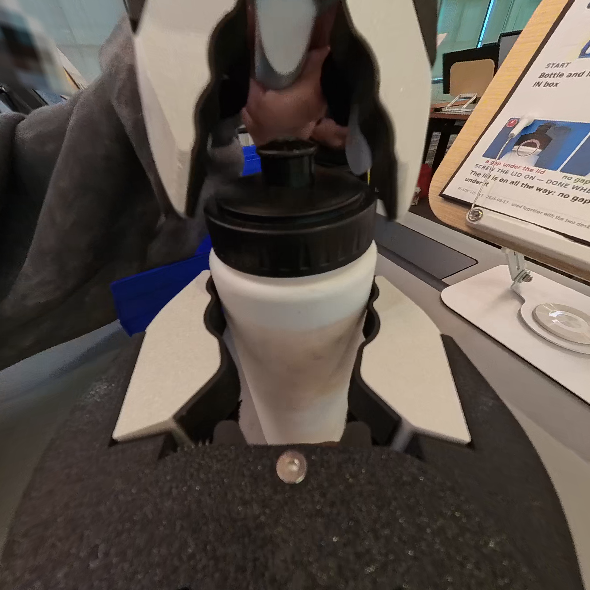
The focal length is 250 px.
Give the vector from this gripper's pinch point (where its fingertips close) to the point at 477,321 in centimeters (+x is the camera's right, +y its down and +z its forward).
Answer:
(22.3, 4.3, 15.9)

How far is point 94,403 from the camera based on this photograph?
64 millimetres

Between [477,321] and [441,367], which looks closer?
[441,367]

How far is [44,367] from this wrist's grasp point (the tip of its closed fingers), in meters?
0.34

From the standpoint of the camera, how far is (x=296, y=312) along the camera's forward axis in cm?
8.8

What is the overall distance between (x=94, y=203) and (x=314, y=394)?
0.693ft

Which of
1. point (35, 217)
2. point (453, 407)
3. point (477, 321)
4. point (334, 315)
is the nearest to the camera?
point (453, 407)

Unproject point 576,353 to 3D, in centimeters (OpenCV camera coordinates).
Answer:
(29.7, 6.2, 26.2)

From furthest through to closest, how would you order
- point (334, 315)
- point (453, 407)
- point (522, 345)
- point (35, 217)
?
point (522, 345) > point (35, 217) > point (334, 315) > point (453, 407)

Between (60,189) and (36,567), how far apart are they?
0.22 metres

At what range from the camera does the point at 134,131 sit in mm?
159

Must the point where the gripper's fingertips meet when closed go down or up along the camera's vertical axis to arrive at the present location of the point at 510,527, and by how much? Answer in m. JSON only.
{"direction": "down", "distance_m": 0.053}

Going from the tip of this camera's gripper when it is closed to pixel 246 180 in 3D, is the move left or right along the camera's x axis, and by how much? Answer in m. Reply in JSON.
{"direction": "left", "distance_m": 0.018}

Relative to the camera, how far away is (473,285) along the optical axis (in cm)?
35.5

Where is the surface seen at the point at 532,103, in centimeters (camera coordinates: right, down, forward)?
(21.2, -17.1, 22.1)

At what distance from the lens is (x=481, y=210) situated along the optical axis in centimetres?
22.9

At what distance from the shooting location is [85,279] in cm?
22.0

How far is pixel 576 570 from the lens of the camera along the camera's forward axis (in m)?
0.04

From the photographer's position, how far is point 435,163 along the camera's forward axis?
2.45 m

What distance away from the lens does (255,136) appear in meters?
0.15

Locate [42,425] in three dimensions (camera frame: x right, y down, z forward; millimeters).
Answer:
(-241, 125, 236)

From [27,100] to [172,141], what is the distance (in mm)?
1879

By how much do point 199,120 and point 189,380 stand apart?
8.2 centimetres

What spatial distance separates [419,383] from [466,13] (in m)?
7.37

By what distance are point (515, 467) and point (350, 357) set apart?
0.07 m

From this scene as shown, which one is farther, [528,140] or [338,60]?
[528,140]
